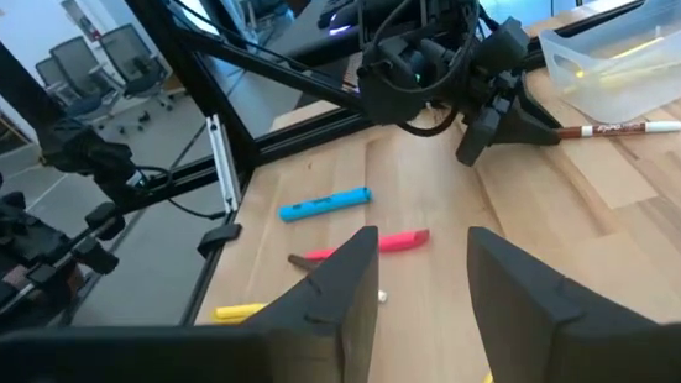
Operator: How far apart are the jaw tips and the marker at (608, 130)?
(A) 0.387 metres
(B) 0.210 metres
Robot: A
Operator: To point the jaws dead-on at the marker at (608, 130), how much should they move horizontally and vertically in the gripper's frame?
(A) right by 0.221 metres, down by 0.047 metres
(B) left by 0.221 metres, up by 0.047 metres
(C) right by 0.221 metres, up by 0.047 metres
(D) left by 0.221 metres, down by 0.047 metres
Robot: A
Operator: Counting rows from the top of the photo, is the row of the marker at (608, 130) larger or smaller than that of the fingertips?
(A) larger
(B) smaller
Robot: B
